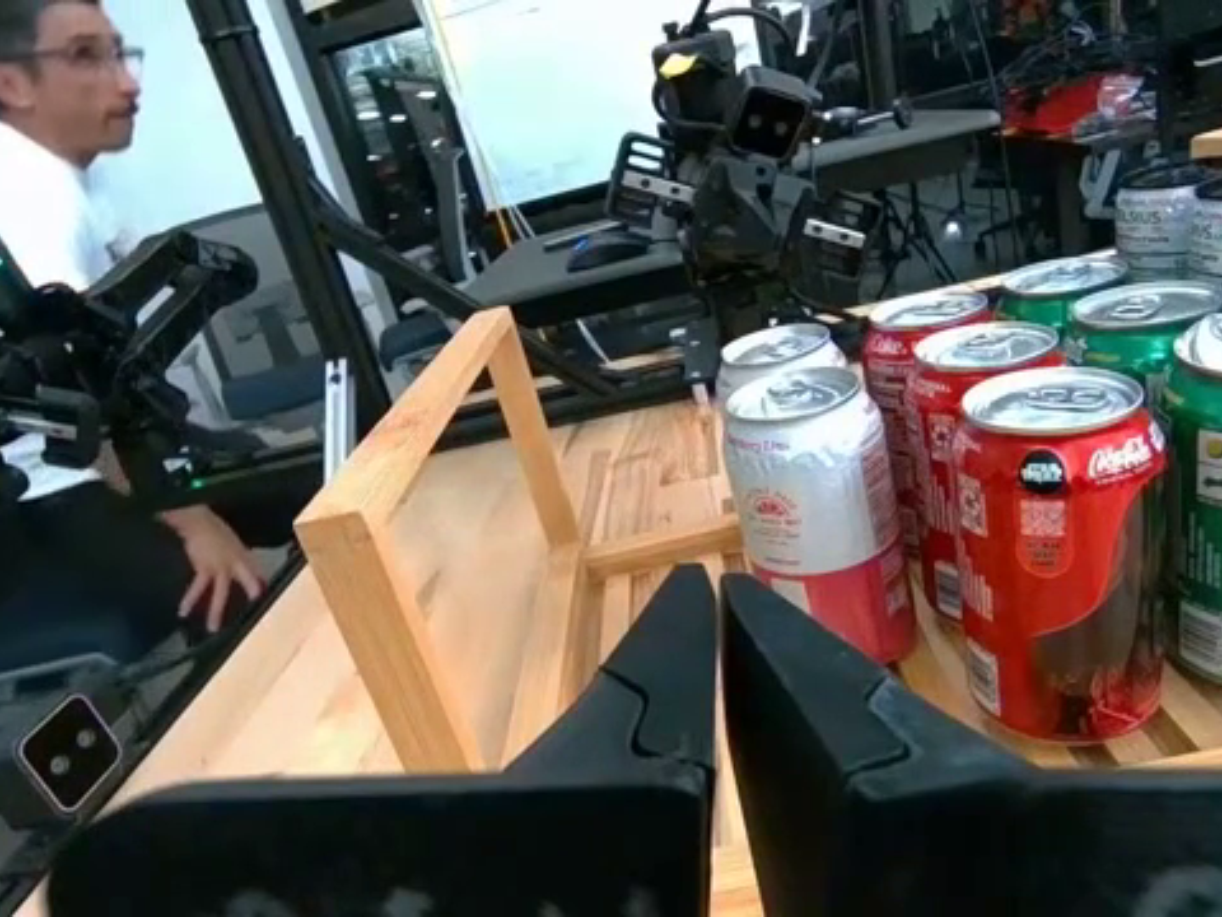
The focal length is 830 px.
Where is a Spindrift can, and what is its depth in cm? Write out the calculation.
Position in the image: (805, 449)
Edge pixels: (745, 532), (895, 506)
Size in the image = sqrt((895 - 745)^2 + (532 - 506)^2) = 152 px
Physical size ≈ 6.0 cm
Distance from the camera = focal length * physical size / size in the image = 830 * 6.0 / 152 = 32.8 cm
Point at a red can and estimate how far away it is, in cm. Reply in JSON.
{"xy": [976, 352], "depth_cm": 31.9}
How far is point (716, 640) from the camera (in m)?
0.085
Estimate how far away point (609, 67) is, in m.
3.171
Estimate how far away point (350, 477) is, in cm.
23.2
